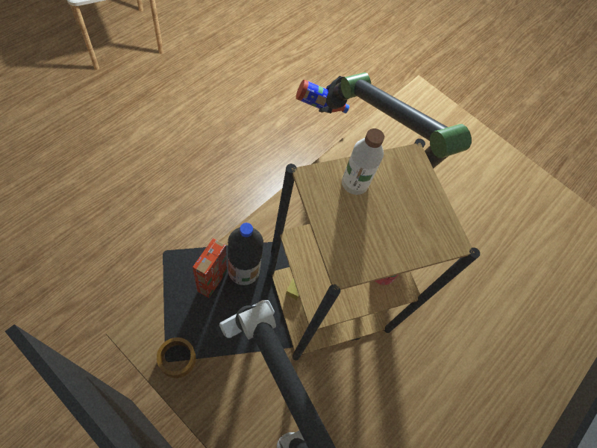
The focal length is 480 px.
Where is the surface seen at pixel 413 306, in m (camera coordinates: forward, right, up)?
(1.159, 0.276, -0.198)

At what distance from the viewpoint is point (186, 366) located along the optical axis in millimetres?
1220

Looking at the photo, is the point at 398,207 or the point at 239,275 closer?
the point at 398,207

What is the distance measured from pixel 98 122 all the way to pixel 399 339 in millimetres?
2048

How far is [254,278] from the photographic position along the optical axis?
1.335 metres

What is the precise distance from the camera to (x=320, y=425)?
814mm

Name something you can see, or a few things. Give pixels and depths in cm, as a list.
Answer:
- bottle [245, 256]: 116.8 cm
- box [210, 267]: 119.9 cm

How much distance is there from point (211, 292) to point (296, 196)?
0.412 metres

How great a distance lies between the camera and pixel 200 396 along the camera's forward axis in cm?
123.9

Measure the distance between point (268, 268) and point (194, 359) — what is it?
1.034 feet

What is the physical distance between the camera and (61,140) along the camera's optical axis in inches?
99.72

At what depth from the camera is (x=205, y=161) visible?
8.476ft

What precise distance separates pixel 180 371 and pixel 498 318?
926mm

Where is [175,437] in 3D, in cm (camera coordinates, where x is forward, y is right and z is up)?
(197.7, -50.4, -87.4)

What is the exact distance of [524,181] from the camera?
1678mm

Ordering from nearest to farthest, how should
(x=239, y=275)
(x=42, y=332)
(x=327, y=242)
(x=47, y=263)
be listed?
(x=327, y=242), (x=239, y=275), (x=42, y=332), (x=47, y=263)

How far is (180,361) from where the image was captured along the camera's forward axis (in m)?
1.272

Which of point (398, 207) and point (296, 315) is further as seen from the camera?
point (296, 315)
